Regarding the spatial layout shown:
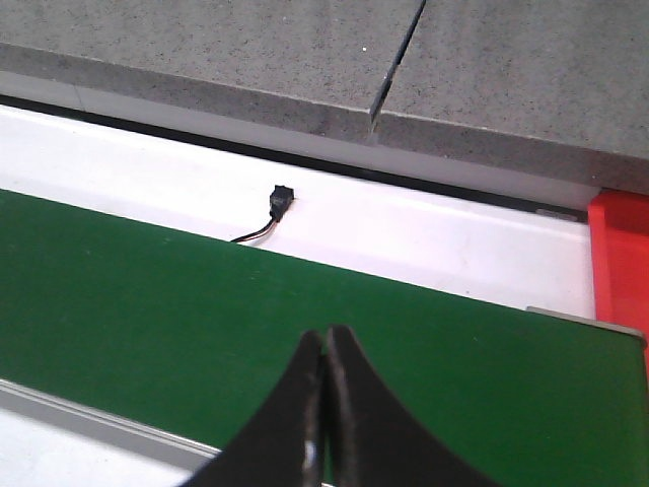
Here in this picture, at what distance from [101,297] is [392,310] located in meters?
0.211

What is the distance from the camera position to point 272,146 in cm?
56.8

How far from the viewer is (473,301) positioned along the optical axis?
360 mm

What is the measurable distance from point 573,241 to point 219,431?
376 mm

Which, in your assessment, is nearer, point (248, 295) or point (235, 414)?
point (235, 414)

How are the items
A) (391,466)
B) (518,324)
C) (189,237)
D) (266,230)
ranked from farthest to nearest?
(266,230)
(189,237)
(518,324)
(391,466)

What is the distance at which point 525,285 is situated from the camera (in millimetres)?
454

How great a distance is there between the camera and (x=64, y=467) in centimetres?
35.3

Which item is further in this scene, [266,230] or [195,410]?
[266,230]

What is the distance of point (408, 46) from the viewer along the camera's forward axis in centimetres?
56.2

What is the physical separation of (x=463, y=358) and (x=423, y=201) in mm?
229

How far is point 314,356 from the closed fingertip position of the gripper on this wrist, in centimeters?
2.2

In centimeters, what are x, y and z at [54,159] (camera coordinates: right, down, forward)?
(-30.3, -8.2, 57.1)

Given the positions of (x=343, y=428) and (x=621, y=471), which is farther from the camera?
(x=621, y=471)

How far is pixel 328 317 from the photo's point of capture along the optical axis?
1.158 ft

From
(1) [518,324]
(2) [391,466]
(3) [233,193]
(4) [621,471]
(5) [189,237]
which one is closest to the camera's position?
(2) [391,466]

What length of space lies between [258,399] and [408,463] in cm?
26.8

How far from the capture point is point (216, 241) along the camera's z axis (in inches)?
15.69

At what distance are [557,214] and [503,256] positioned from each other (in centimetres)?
8.8

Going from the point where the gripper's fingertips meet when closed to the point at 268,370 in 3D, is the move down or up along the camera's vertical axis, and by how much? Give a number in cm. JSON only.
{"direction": "down", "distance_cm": 5.9}

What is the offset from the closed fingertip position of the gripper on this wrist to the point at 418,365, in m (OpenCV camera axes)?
(0.061, 0.056, 0.212)

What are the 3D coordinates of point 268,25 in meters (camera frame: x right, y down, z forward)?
(-0.062, -0.241, 0.588)

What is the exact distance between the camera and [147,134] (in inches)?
23.78

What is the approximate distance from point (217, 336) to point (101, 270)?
0.365ft

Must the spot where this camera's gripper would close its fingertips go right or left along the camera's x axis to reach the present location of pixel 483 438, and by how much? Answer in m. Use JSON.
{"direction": "right", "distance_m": 0.093}

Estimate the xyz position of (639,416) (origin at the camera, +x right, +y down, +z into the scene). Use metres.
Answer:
(0.194, 0.113, 0.307)

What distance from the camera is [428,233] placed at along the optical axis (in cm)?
49.7
